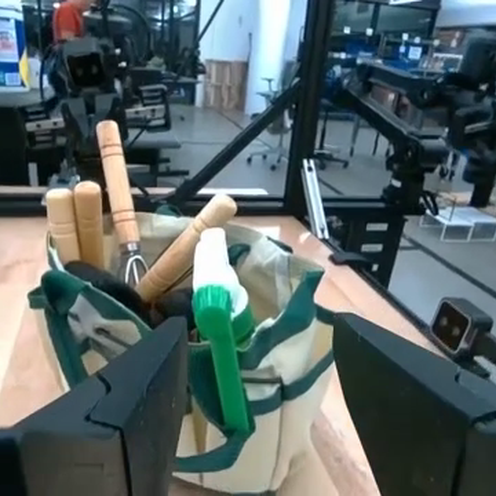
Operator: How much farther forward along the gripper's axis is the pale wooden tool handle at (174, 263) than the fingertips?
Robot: Around 17.1 centimeters
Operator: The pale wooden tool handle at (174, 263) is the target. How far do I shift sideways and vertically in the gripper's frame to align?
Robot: Left by 3.7 centimeters, down by 5.0 centimeters
